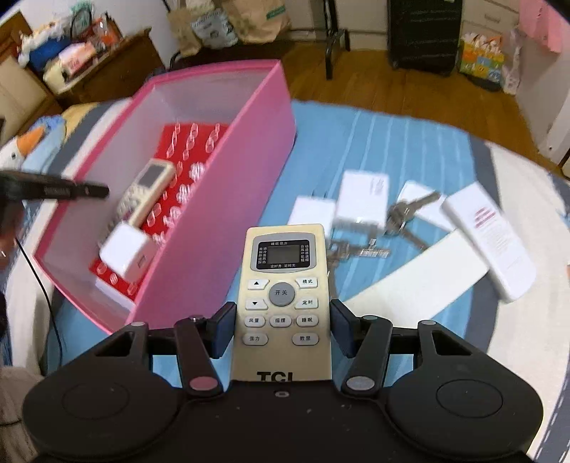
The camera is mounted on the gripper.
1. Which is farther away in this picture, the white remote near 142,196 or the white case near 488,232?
The white remote
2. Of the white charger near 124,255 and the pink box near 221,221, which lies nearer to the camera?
The pink box
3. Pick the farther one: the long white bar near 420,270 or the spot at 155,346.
The long white bar near 420,270
